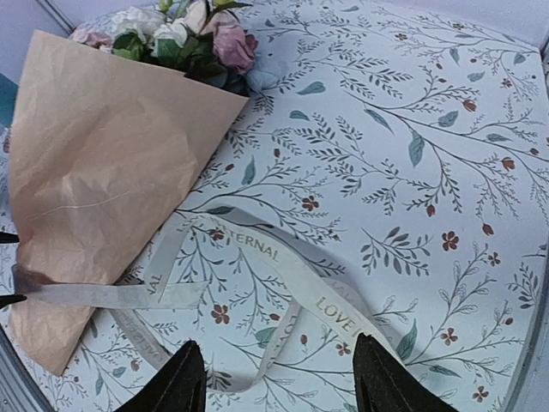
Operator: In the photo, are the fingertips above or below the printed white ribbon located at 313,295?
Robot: Below.
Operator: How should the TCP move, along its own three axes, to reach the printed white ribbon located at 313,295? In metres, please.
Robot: 0.028m right; 0.067m down; 0.103m forward.
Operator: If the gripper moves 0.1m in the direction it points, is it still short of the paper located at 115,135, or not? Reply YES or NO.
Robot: YES.
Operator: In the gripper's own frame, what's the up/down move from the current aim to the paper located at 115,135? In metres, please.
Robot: 0.048m up.
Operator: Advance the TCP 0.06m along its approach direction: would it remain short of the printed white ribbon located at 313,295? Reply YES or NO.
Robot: YES.
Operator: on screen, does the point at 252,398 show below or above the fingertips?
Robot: Below.
